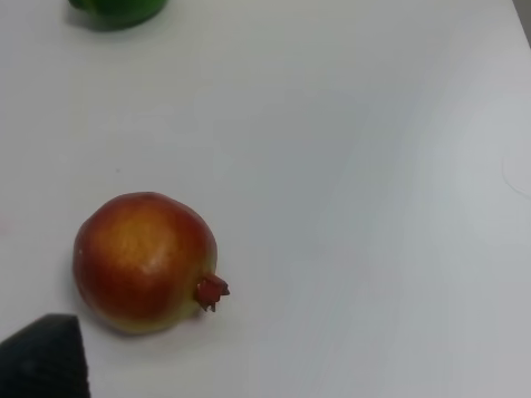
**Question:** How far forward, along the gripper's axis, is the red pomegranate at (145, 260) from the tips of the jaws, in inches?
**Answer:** Roughly 8 inches.

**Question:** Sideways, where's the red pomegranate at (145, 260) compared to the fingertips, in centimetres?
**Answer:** Maybe 11 centimetres to the left.

